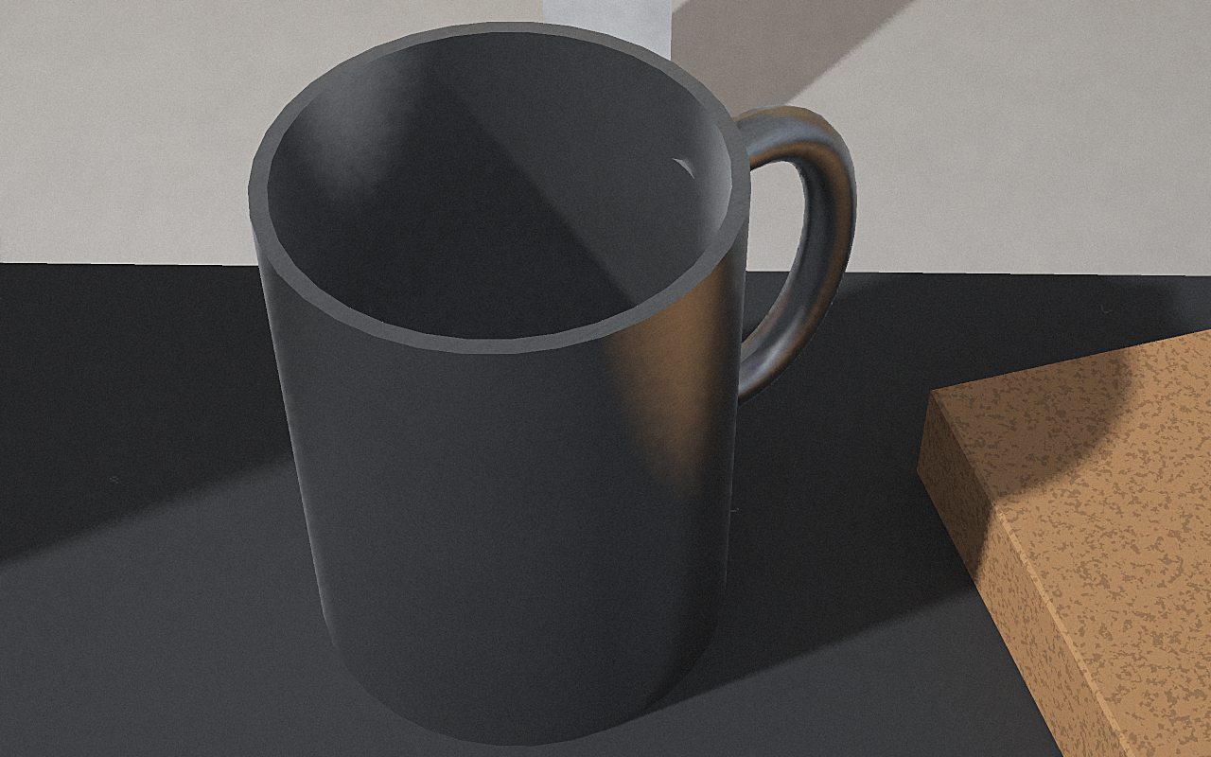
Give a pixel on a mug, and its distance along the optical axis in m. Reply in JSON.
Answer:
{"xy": [542, 458], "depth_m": 0.300}

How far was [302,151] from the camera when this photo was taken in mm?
324

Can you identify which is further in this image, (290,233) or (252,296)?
(252,296)

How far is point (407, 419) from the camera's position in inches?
11.66

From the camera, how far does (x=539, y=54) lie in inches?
13.27

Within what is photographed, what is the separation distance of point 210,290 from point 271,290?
0.141 metres

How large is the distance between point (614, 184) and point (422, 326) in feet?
0.168

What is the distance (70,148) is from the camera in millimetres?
1858

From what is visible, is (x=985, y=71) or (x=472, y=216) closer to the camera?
(x=472, y=216)

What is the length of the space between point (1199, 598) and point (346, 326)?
162 mm

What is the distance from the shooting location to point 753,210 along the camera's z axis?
1793 millimetres

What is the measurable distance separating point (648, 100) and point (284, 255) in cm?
7.3

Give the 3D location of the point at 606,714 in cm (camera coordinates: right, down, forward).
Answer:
(0.0, 6.1, 35.6)

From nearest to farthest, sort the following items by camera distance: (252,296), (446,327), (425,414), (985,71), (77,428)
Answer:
(425,414)
(446,327)
(77,428)
(252,296)
(985,71)

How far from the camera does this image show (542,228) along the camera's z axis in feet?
1.203

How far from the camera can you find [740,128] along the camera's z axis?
337 mm

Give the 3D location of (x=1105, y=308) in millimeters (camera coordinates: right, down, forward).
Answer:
(110, -15, 433)

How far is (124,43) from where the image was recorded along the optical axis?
1968 mm
